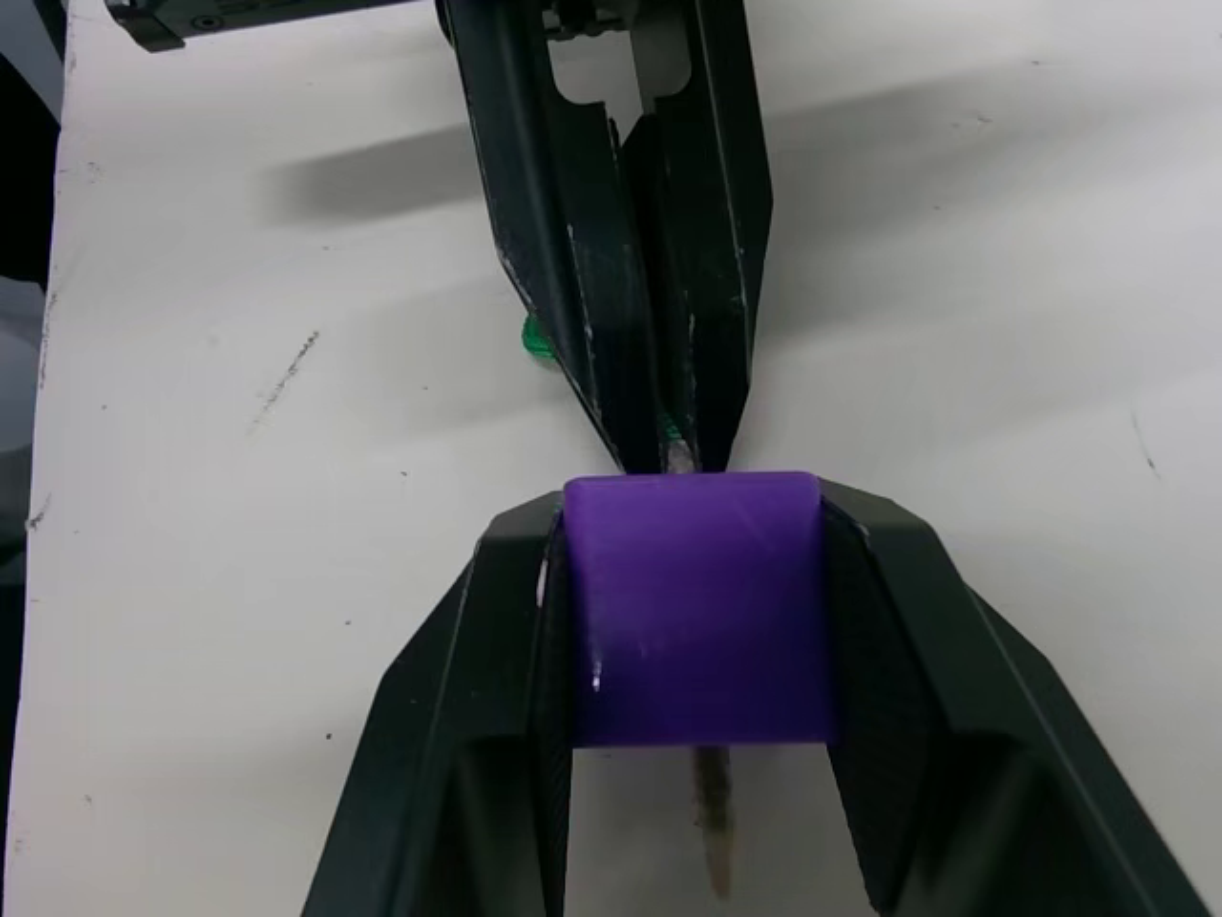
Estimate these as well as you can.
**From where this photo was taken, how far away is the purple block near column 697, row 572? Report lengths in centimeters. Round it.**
8 cm

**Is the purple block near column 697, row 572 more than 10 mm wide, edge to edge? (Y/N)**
Y

